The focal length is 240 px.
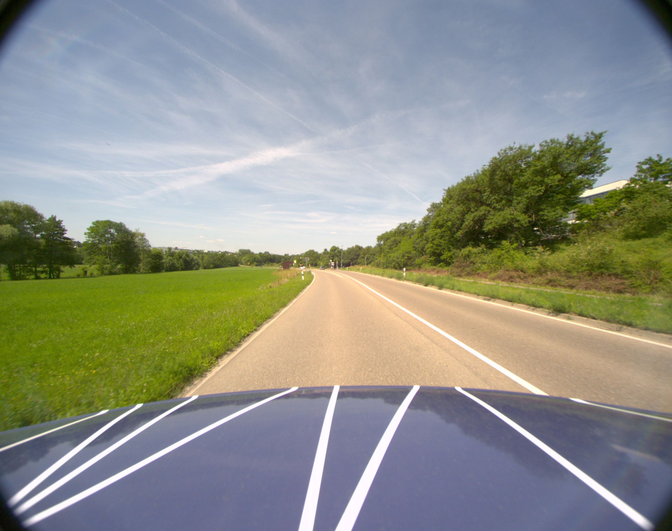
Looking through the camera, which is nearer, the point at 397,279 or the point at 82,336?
the point at 82,336

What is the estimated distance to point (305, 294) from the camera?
1390 cm

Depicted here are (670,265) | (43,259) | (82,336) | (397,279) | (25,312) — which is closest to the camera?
(82,336)

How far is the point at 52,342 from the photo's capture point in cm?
526

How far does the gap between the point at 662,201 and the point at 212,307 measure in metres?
27.2

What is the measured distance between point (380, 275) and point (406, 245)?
16003 millimetres

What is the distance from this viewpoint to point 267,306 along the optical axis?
9.70 m

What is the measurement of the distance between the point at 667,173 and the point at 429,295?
36787 millimetres

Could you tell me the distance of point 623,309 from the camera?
214 inches

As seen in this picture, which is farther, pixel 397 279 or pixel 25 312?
pixel 397 279

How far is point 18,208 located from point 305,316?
87.9 m

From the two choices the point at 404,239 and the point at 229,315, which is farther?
the point at 404,239

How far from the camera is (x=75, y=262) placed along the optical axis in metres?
68.2

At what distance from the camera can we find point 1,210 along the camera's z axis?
52.5 meters

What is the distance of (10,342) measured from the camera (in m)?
5.56

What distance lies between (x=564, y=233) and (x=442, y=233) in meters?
11.4

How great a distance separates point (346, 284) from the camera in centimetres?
2036

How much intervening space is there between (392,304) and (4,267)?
91.7 metres

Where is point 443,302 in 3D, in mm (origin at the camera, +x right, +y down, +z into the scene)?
(4601, 1465, 10187)

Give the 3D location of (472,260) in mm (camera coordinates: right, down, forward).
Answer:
(11689, -630, 20466)

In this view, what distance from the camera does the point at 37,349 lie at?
538 cm

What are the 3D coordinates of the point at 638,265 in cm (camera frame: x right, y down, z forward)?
(1180, -10, 923)

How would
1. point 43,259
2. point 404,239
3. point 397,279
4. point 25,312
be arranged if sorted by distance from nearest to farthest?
point 25,312 → point 397,279 → point 404,239 → point 43,259
